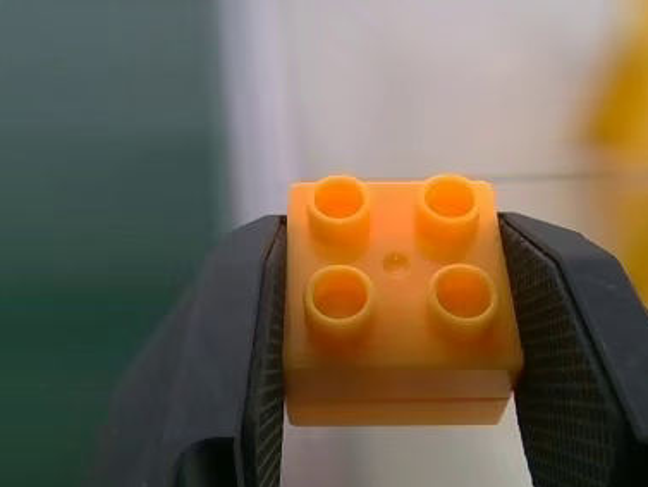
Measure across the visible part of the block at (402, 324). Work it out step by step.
Real span ≈ 3.5 cm
Edge pixels: (401, 183), (403, 424)
Span in pixels = √((403 - 401)² + (424 - 183)²) = 241 px
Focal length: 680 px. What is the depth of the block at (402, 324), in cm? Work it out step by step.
Depth = focal length × real span / span in pixels = 680 × 3.5 / 241 = 9.9 cm
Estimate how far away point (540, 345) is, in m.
0.080
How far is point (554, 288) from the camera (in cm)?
7.6
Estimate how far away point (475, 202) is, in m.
0.099
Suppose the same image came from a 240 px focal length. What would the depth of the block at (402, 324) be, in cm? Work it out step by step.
Depth = focal length × real span / span in pixels = 240 × 3.5 / 241 = 3.5 cm
